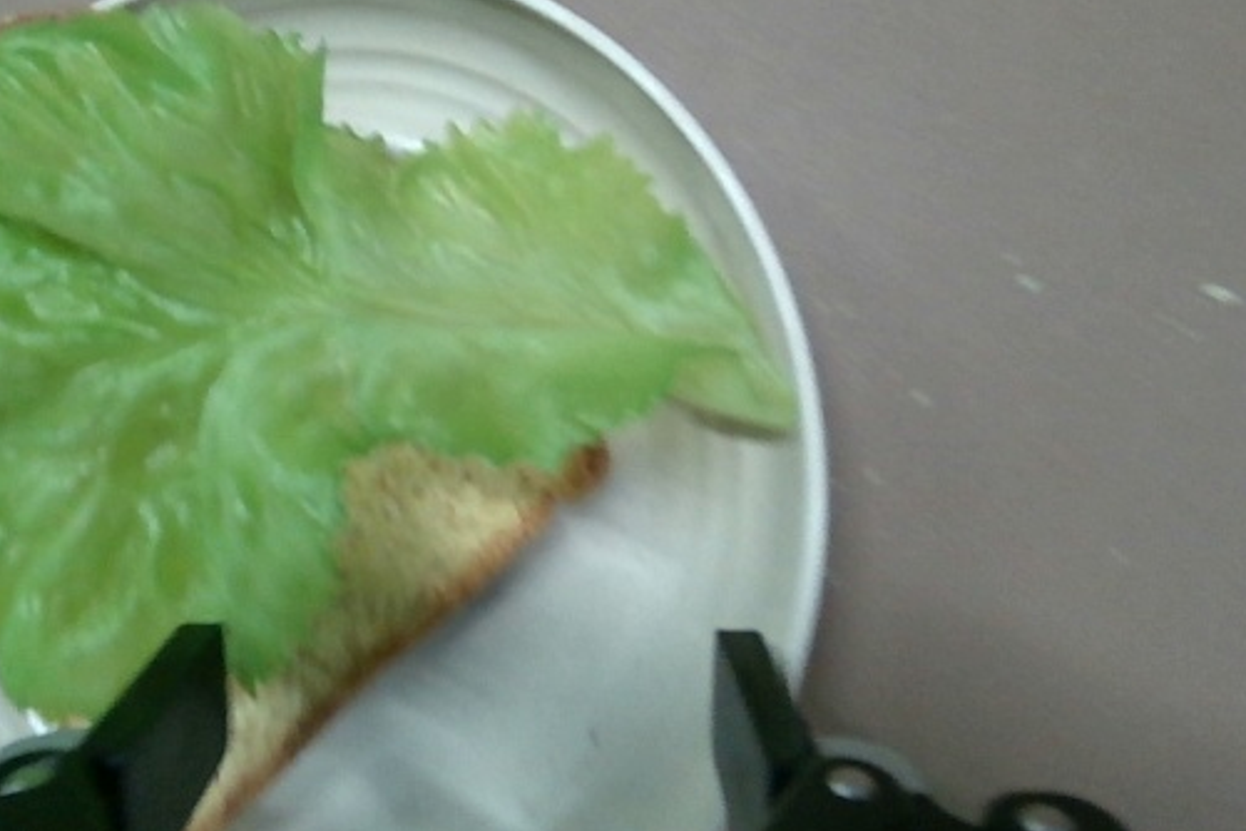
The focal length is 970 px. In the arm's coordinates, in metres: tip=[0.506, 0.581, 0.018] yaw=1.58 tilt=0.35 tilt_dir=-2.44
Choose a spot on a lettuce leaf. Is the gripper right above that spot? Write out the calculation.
Lettuce leaf: at (113, 319)
Where the gripper would land: (503, 643)
Offset right in the picture: about -0.045 m
Offset up in the picture: about 0.055 m
Picture right, in the arm's axes = (cos(yaw), sin(yaw)) = (cos(1.58), sin(1.58)) = (-0.009, 1.000)
Picture up, in the arm's axes = (-sin(yaw), cos(yaw)) = (-1.000, -0.009)
Move = offset right * picture right + offset up * picture up = -0.045 * (-0.009, 1.000) + 0.055 * (-1.000, -0.009) = (-0.055, -0.045) m
New position = tip + move = (0.506, 0.581) + (-0.055, -0.045) = (0.451, 0.536) m
Length of the move = sqrt((-0.055)^2 + (-0.045)^2) = 0.071 m
Lined up (within 0.02 m)? 0.071 >= 0.02, so no
